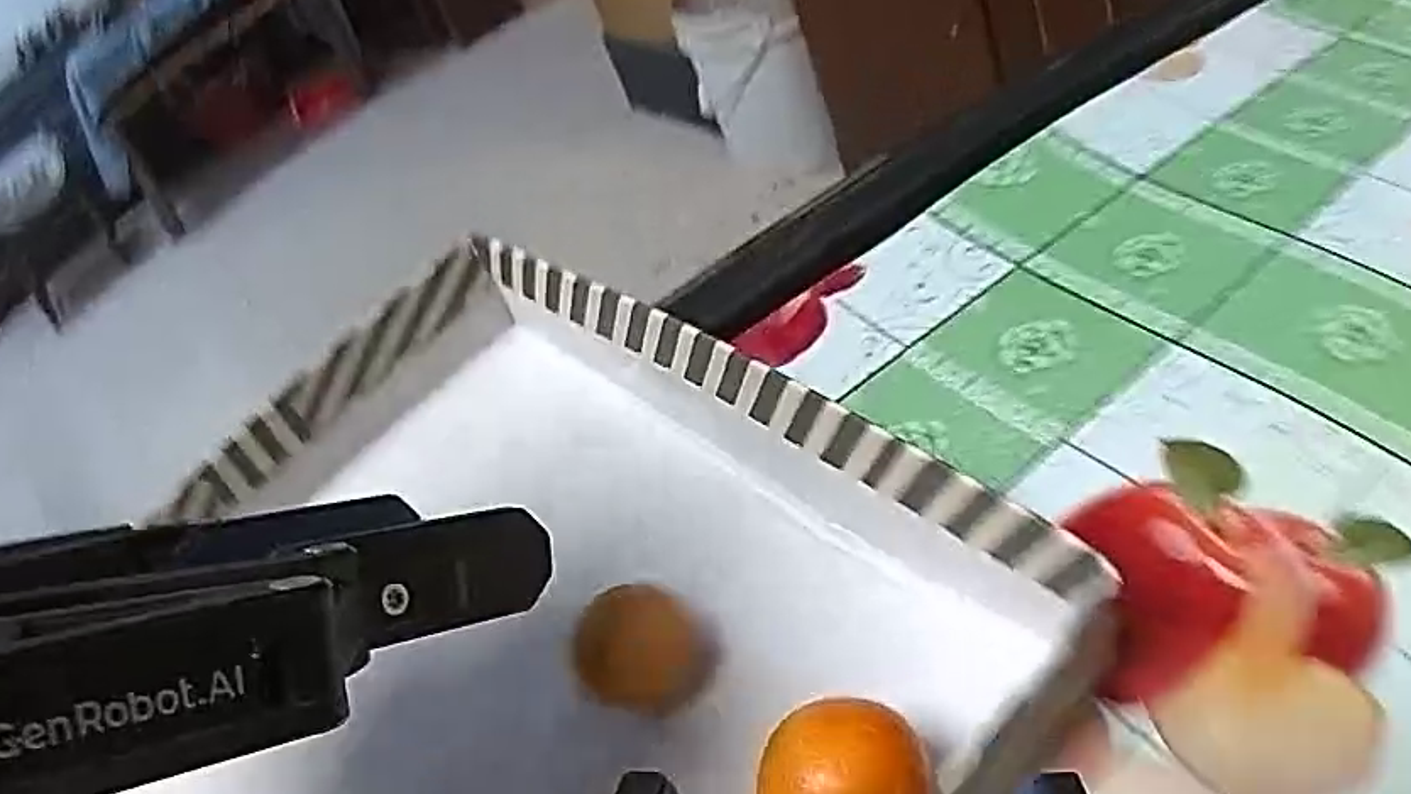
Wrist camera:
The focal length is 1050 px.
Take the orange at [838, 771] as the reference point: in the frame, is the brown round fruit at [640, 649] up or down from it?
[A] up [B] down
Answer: A
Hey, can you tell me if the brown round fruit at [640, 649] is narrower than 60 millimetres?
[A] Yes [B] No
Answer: A
